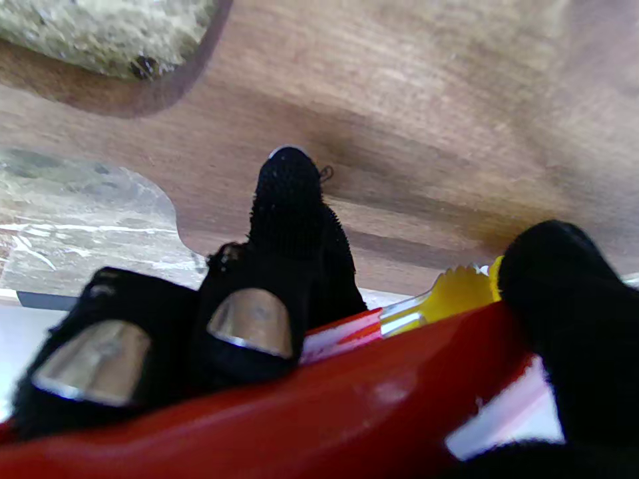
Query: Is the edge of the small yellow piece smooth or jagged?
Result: jagged
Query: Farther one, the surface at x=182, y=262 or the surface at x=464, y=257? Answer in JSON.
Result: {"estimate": "surface at x=182, y=262"}
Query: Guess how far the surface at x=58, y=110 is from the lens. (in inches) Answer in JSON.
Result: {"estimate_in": 3.9}
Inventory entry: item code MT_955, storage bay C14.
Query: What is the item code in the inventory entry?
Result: MT_955
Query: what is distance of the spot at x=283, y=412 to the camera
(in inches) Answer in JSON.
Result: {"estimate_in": 2.1}
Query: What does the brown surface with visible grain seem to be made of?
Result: It seems to be made of wood.
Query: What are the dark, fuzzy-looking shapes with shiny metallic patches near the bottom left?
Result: black fingers
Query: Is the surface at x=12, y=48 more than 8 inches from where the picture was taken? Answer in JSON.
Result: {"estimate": false}
